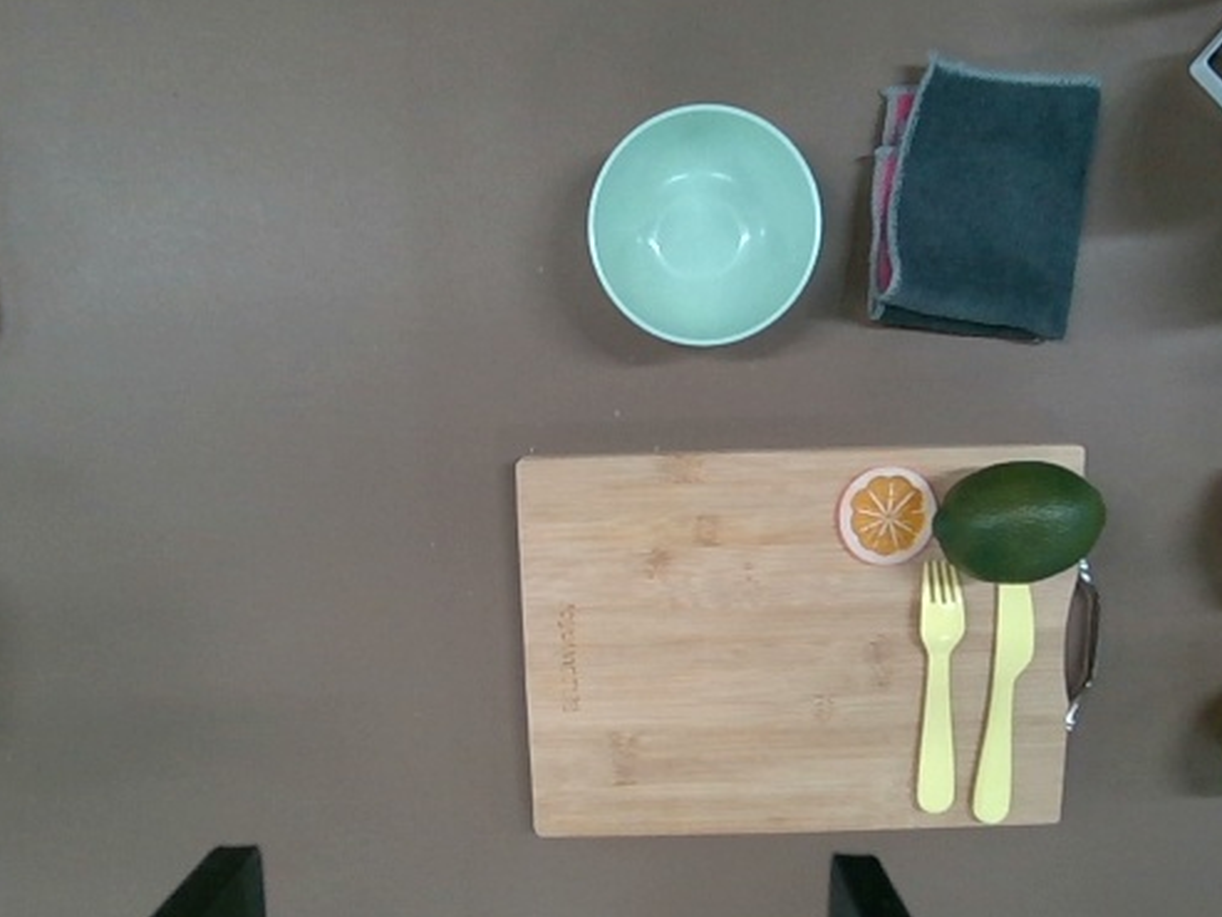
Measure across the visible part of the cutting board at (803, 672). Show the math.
Physical size ≈ 23.7 cm
Opposite edges: (799, 452), (806, 831)
Apparent size = √((806 - 799)² + (831 - 452)²) = 379 px
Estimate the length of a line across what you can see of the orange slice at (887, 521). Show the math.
Physical size ≈ 5.6 cm
Opposite edges: (887, 467), (887, 563)
Apparent size = 563 - 467 = 96 px
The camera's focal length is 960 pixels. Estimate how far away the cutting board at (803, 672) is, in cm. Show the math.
Distance = focal length · physical size / apparent size = 960 · 23.7 / 379 = 60.0 cm
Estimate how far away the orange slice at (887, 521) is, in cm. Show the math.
Distance = focal length · physical size / apparent size = 960 · 5.6 / 96 = 56.0 cm
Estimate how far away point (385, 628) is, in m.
0.588
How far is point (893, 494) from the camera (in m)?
0.550
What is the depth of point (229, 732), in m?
0.602
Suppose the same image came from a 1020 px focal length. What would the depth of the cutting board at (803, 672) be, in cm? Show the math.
Distance = focal length · physical size / apparent size = 1020 · 23.7 / 379 = 63.8 cm
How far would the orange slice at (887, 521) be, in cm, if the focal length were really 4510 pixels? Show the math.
Distance = focal length · physical size / apparent size = 4510 · 5.6 / 96 = 263.1 cm
